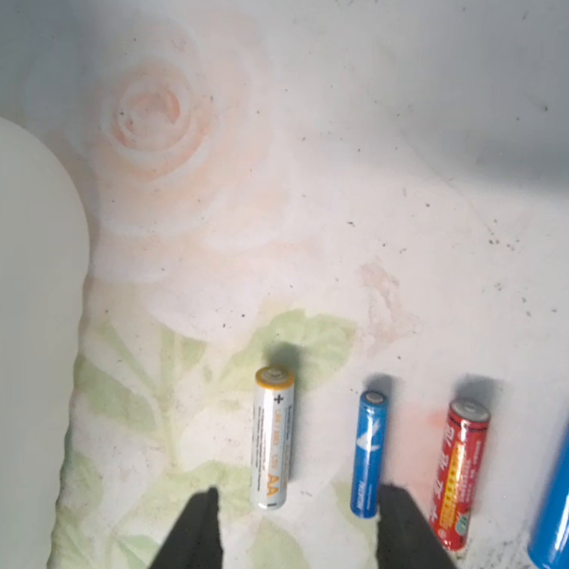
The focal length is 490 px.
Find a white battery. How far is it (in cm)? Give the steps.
Position in the image: (272, 434)
Edge pixels: (269, 509), (275, 367)
Span in the image = sqrt((275 - 269)**2 + (509 - 367)**2) = 142 px
Physical span ~ 5.0 cm
Depth = focal length * physical span / span in the image = 490 * 5.0 / 142 = 17.3 cm
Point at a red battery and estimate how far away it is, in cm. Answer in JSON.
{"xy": [465, 431], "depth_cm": 16.1}
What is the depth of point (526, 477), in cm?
17.3
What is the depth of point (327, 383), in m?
0.18
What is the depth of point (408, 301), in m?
0.17
